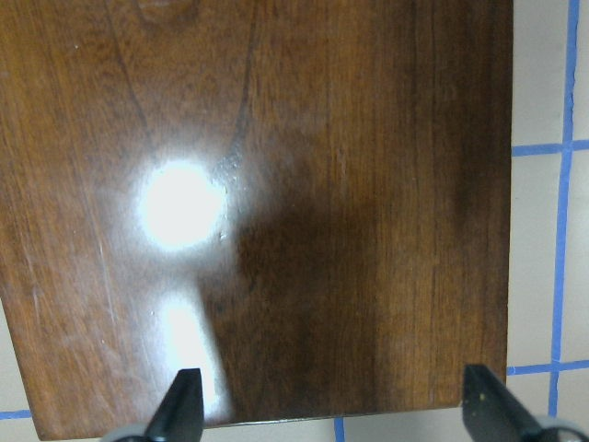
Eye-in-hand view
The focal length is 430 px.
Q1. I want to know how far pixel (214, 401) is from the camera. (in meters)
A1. 0.230 m

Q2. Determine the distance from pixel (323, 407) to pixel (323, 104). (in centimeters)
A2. 15.7 cm

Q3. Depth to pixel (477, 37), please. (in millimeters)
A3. 193 mm

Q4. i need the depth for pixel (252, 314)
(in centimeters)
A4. 22.0 cm

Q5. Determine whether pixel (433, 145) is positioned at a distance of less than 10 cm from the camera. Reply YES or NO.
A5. NO

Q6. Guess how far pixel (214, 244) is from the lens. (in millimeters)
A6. 211 mm

